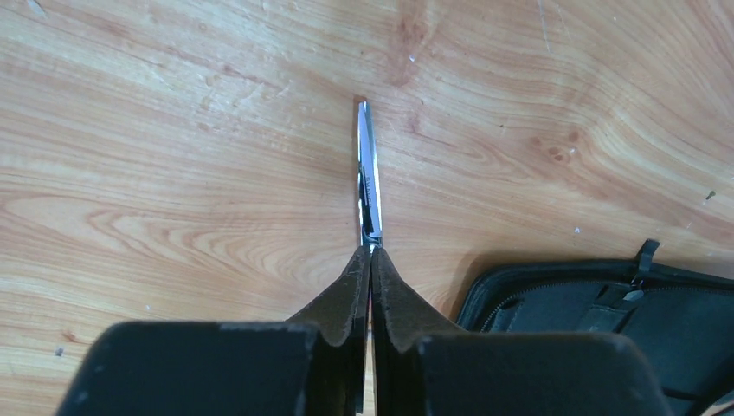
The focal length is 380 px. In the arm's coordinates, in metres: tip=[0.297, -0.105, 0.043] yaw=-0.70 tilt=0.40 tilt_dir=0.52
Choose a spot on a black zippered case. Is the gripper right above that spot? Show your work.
Black zippered case: at (653, 302)
Going straight down, the gripper lands at: (361, 218)
Offset right in the image ≈ 0.183 m
Offset up in the image ≈ -0.073 m
Image right, in the arm's axes = (cos(yaw), sin(yaw)) = (cos(-0.70), sin(-0.70)) = (0.765, -0.644)
Image up, in the arm's axes = (-sin(yaw), cos(yaw)) = (0.644, 0.765)
Move = offset right × image right + offset up × image up = 0.183 × (0.765, -0.644) + (-0.073) × (0.644, 0.765) = (0.093, -0.174) m
New position = tip + move = (0.297, -0.105) + (0.093, -0.174) = (0.390, -0.279) m
Distance to move = √(0.093² + (-0.174)²) = 0.197 m
Lined up (within 0.02 m)? 0.197 ≥ 0.02, so no
